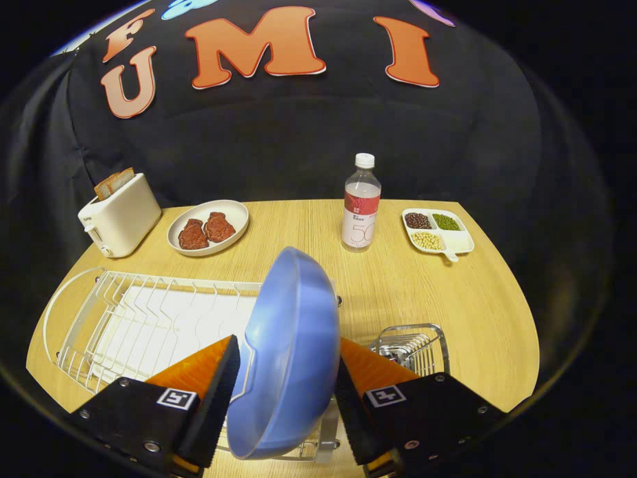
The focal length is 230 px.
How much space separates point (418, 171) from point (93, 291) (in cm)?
79.7

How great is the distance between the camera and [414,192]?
616 mm

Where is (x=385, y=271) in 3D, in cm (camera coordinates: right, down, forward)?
(11.5, 6.1, 36.9)

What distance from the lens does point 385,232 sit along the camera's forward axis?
1.474ft

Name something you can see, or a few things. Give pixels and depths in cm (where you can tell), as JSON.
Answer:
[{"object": "dish rack", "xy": [143, 319], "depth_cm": 25.7}, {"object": "water bottle", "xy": [360, 203]}, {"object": "toaster", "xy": [121, 216], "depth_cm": 35.6}, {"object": "blue plate", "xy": [290, 346]}, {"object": "tabletop", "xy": [480, 312]}, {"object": "wire basket", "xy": [411, 346]}]

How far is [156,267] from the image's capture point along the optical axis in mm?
373

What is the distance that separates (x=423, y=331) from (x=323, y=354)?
0.259 m

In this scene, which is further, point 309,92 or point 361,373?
point 309,92

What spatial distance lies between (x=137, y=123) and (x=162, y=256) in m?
0.522

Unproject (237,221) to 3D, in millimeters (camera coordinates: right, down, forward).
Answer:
(-180, -45, 482)

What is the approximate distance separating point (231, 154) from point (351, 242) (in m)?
0.431

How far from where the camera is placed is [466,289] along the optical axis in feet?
1.057

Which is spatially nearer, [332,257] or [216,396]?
[216,396]

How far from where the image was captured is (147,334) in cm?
23.9

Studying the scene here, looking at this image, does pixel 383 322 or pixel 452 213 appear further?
pixel 452 213

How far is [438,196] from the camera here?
0.620 m

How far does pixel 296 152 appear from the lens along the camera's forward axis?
548 millimetres

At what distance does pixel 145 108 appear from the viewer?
0.412m
